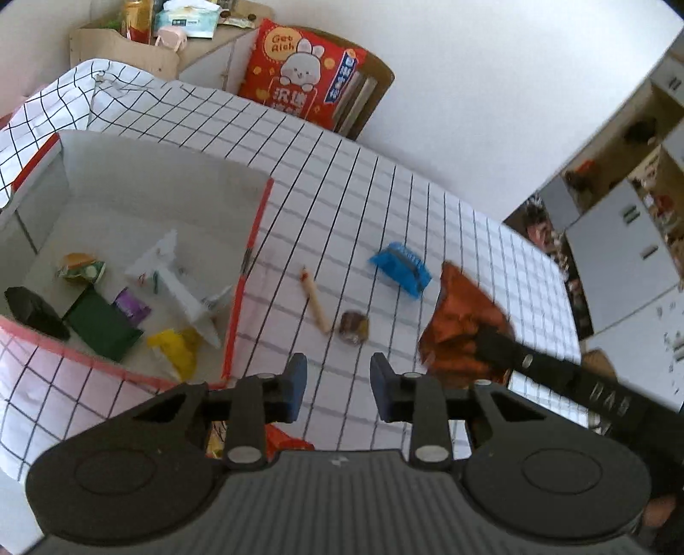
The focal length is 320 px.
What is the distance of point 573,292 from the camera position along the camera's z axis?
2047mm

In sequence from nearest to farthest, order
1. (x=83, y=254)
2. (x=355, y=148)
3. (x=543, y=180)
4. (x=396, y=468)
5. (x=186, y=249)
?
(x=396, y=468) < (x=83, y=254) < (x=186, y=249) < (x=355, y=148) < (x=543, y=180)

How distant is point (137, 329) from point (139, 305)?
0.029 metres

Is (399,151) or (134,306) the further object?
(399,151)

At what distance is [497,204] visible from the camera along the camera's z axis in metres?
1.315

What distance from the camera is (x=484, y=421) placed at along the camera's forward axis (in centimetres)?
7.3

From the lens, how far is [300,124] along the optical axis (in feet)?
1.751

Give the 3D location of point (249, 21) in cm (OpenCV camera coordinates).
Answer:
(-27.1, -79.1, 68.9)

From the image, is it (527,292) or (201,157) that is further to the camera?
(527,292)

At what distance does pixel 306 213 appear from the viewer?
1.427 ft

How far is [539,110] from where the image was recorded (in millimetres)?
896

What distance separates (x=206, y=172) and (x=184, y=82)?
0.377 meters

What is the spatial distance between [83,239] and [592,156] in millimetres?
3425

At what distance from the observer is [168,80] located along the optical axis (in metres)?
0.468

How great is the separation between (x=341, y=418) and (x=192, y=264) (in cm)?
23.4

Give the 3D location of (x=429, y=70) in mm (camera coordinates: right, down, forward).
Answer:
(313, -740, 895)

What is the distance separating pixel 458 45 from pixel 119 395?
1221mm

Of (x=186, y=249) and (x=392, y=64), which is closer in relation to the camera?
(x=186, y=249)

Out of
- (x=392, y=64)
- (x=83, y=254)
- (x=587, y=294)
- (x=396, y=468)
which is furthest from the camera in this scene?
(x=587, y=294)

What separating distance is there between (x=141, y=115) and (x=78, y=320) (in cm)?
37.5

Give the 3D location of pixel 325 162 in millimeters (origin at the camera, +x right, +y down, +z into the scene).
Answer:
(-23, -203, 505)

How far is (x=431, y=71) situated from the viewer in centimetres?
89.7

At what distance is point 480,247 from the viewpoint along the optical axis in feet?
1.837
